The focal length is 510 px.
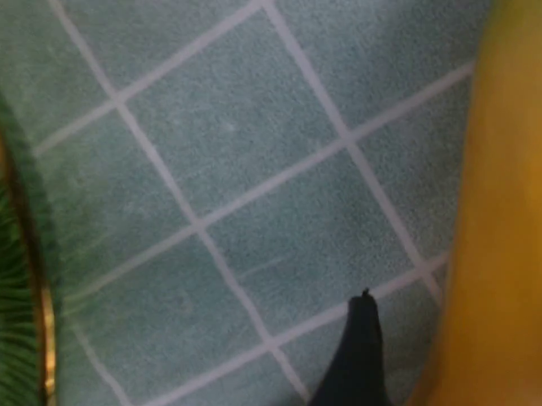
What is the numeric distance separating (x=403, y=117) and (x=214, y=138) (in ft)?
0.17

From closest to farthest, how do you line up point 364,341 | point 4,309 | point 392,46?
point 364,341 < point 392,46 < point 4,309

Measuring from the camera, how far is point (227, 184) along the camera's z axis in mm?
142

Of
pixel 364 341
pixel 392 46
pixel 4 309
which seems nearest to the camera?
pixel 364 341

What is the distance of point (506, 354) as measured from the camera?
0.11 metres

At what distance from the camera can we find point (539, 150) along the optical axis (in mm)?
98

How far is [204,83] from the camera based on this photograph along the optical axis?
0.450ft

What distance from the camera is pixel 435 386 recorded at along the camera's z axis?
0.390 ft

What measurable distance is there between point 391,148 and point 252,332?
0.07 metres

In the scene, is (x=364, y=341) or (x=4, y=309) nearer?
(x=364, y=341)

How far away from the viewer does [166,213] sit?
14.7cm

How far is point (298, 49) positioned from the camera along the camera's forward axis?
131 millimetres

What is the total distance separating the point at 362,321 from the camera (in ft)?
0.32

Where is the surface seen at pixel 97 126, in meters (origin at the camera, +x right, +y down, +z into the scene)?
(-0.047, -0.021, 0.145)

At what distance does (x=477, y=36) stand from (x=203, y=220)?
0.281 ft

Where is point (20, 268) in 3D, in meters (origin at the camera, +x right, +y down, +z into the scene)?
(-0.073, 0.019, 0.155)

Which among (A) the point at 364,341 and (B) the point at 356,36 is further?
(B) the point at 356,36

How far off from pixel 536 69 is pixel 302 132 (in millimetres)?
58

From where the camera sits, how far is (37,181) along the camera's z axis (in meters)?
0.15

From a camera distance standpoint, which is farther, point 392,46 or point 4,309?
point 4,309

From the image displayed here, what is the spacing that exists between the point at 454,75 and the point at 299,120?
0.132ft

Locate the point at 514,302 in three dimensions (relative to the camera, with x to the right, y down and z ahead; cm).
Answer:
(5.1, 2.1, 10.5)
